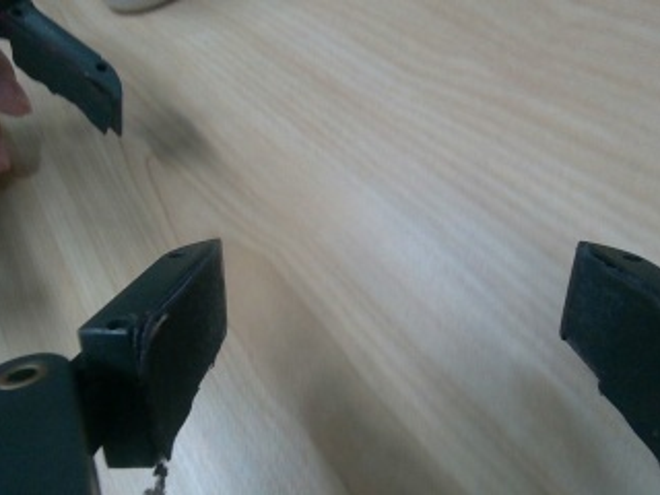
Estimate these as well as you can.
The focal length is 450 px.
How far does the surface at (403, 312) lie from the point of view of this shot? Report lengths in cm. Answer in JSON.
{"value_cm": 13.1}
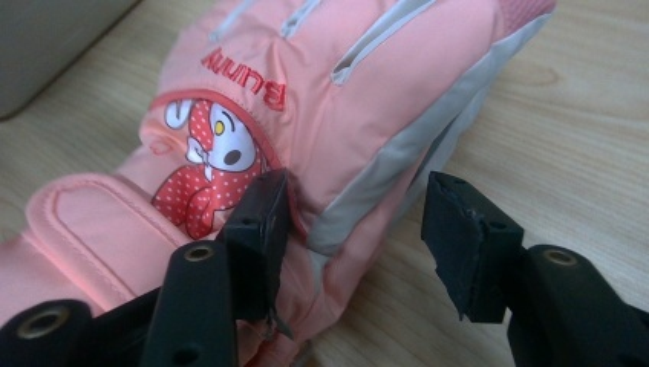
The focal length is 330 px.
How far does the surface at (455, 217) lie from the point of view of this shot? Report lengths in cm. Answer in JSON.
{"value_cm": 8.0}
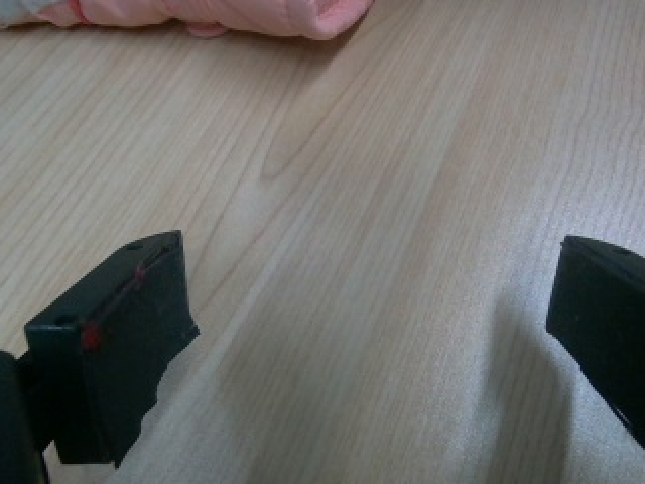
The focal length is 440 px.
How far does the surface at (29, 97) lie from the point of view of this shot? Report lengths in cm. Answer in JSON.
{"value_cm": 16.3}
